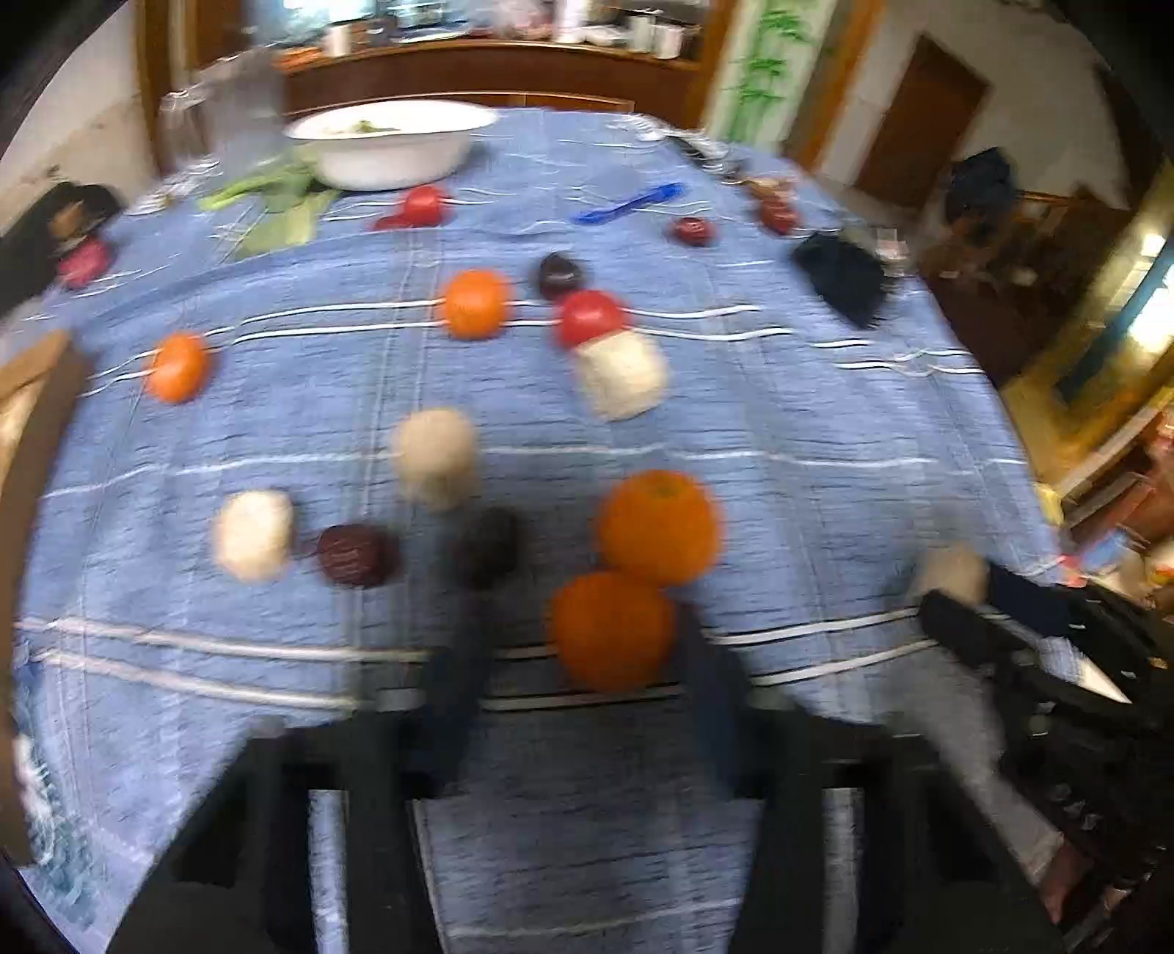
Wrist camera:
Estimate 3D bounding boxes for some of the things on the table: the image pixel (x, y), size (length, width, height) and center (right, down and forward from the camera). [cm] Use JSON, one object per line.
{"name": "white mushroom", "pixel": [252, 532], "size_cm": [3.0, 2.6, 1.7], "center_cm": [-10.4, 1.9, 11.4]}
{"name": "orange fruit", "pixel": [660, 527], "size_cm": [3.3, 3.0, 2.7], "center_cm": [1.8, 1.8, 12.8]}
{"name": "white mushroom", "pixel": [434, 451], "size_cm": [2.6, 2.5, 2.0], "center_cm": [-4.7, -0.5, 13.6]}
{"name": "white mushroom", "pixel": [624, 374], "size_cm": [3.3, 2.1, 2.7], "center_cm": [1.1, -3.4, 15.8]}

